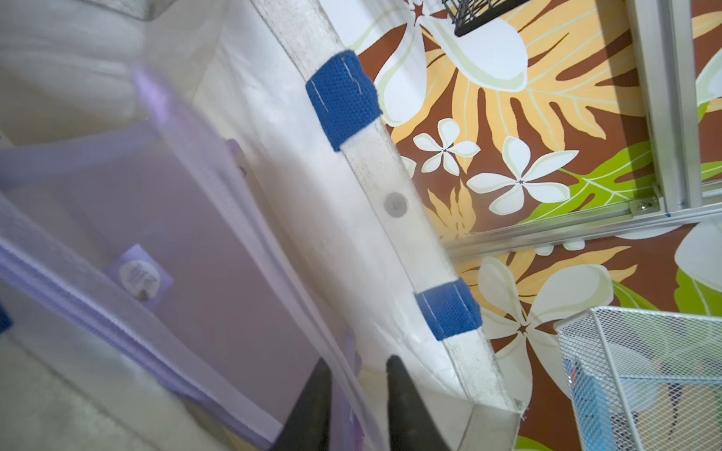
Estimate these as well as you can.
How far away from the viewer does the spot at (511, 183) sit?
41.2 centimetres.

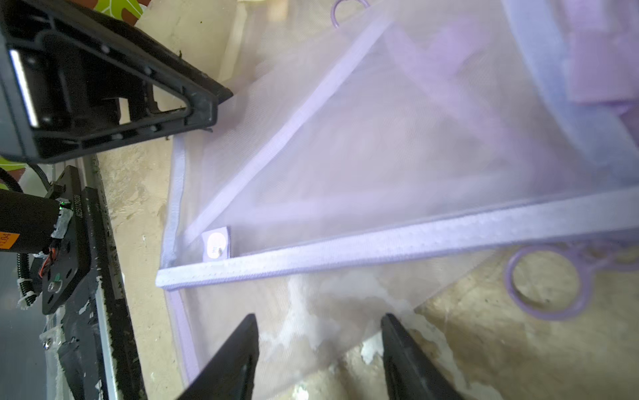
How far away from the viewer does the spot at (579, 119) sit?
8.1 centimetres.

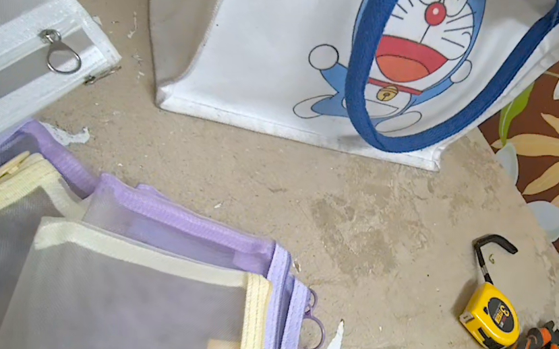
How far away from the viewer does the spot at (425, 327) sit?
37.1 centimetres.

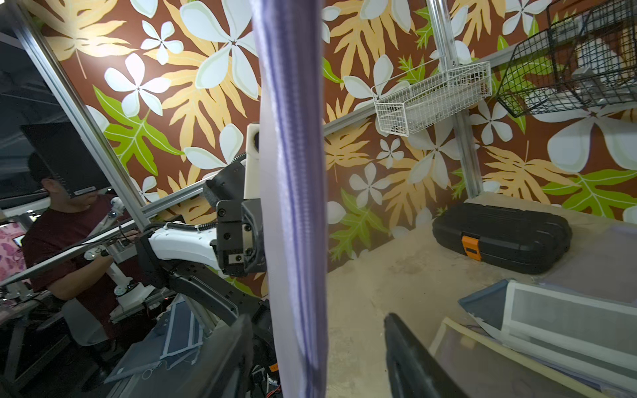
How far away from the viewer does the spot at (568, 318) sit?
32.6 centimetres.

